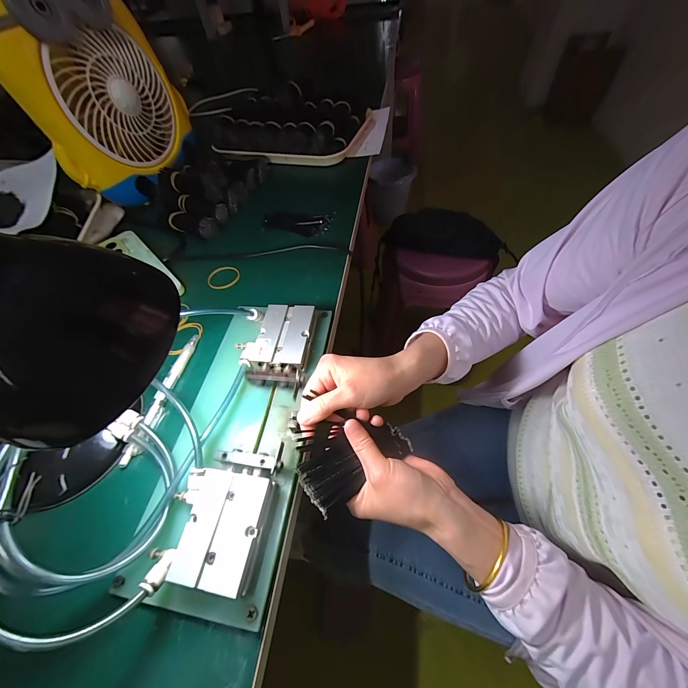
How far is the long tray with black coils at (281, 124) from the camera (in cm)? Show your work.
Edge pixels: (215, 112), (363, 140)
Actual span ≈ 30.4 cm
Apparent span = sqrt((363 - 215)^2 + (140 - 112)^2) = 151 px
Focal length ≈ 300 px
Distance from the camera = focal length * actual span / apparent span = 300 * 30.4 / 151 = 60.4 cm
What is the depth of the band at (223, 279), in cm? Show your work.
Edge pixels: (207, 277), (240, 277)
Actual span ≈ 4.7 cm
Apparent span = 240 - 207 = 33 px
Distance from the camera = focal length * actual span / apparent span = 300 * 4.7 / 33 = 42.7 cm
